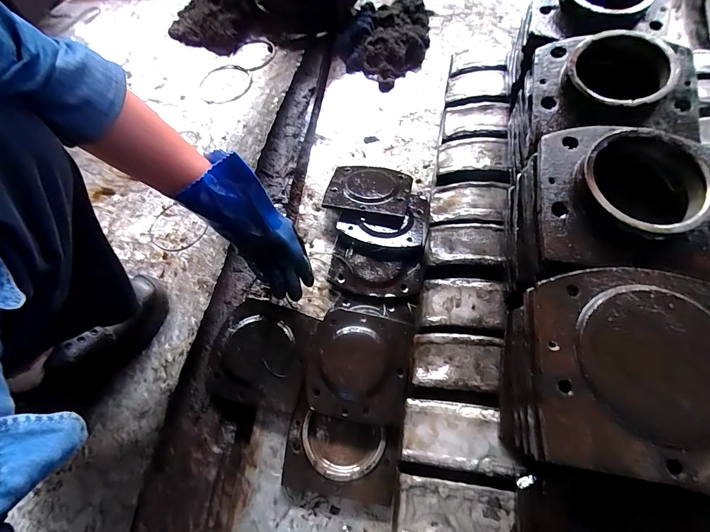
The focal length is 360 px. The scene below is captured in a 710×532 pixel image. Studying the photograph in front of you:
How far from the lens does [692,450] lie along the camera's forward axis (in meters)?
0.236

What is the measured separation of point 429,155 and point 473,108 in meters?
0.199

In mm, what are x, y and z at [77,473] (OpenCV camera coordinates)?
(-387, 289, 499)

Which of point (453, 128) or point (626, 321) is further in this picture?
point (453, 128)

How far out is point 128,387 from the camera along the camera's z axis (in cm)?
54.5

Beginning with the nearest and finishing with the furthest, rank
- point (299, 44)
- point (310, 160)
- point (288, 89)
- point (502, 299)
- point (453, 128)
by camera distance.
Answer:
1. point (502, 299)
2. point (453, 128)
3. point (310, 160)
4. point (288, 89)
5. point (299, 44)

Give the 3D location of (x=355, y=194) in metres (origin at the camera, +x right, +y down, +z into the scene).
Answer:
(0.000, -0.134, 0.674)

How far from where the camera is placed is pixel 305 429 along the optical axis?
510mm

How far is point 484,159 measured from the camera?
1.696ft

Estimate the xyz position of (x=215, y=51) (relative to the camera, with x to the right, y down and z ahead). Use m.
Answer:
(-0.404, -0.621, 1.039)

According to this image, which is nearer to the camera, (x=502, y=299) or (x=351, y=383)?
(x=502, y=299)

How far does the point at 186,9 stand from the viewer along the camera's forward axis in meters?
1.105

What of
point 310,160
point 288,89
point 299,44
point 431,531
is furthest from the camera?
point 299,44

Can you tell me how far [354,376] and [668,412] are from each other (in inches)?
13.86

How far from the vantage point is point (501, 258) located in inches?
17.41

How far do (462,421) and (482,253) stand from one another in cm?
19.9

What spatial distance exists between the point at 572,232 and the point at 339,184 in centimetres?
46.0

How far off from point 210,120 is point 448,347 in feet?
2.606

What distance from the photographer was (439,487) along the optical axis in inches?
13.41

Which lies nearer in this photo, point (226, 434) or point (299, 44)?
point (226, 434)

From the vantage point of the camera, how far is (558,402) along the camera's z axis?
0.840 ft

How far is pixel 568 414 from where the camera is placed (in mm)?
252

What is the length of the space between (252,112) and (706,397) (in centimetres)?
90.1
